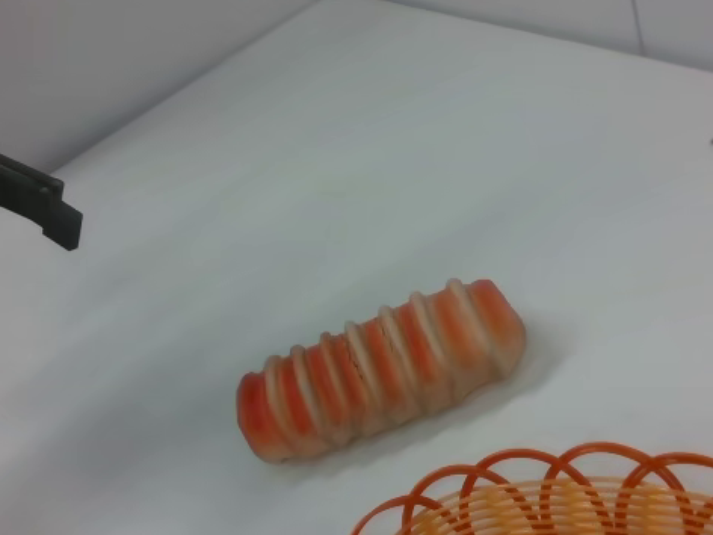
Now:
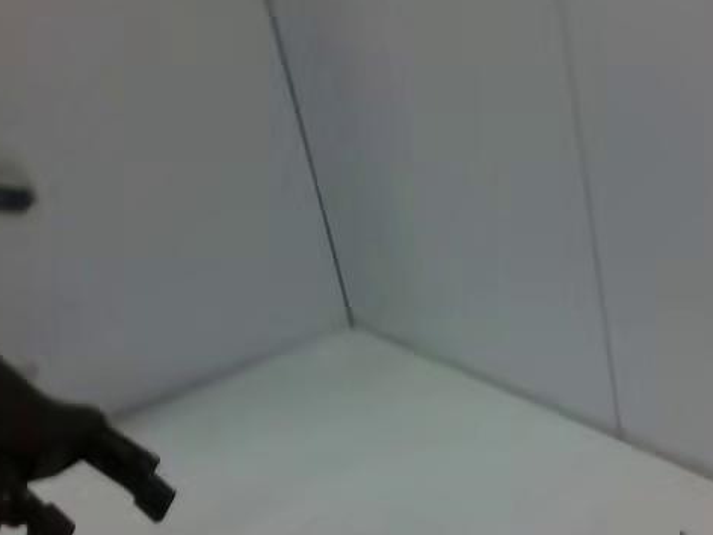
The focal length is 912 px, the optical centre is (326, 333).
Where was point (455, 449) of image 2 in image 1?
[458, 101]
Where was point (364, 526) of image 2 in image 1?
[366, 195]
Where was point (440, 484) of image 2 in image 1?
[444, 139]
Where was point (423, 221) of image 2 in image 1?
out of view
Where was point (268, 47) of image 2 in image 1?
out of view
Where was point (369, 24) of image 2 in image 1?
out of view
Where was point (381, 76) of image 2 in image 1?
out of view
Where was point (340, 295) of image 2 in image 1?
out of view
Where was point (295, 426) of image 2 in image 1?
[284, 107]
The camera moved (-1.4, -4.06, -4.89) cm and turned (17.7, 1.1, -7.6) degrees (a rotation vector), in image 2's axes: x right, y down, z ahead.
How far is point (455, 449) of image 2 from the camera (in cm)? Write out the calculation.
Same point in image 1: (458, 101)
Lens distortion: small
With the camera's turn undone = (458, 101) rotated by (-17.7, -1.1, 7.6) degrees = (447, 405)
Shift in y = 405 - 449 = -44 px
Pixels from centre = 405 - 333 = 72 px
Depth = (focal length * move down - pixels from centre * move ahead) / shift = (912 * (-4.06) - 72 * (-4.89)) / (-44) = (-3702.72 - (-352.08)) / (-44) = -3350.64 / (-44) = 76.2 cm
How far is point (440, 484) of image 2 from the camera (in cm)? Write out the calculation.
Same point in image 1: (444, 139)
Lens distortion: small
With the camera's turn undone = (444, 139) rotated by (-17.7, -1.1, 7.6) degrees = (430, 439)
Shift in y = 439 - 484 = -45 px
Pixels from centre = 439 - 333 = 106 px
Depth = (focal length * move down - pixels from centre * move ahead) / shift = (912 * (-4.06) - 106 * (-4.89)) / (-45) = (-3702.72 - (-518.34)) / (-45) = -3184.38 / (-45) = 70.8 cm
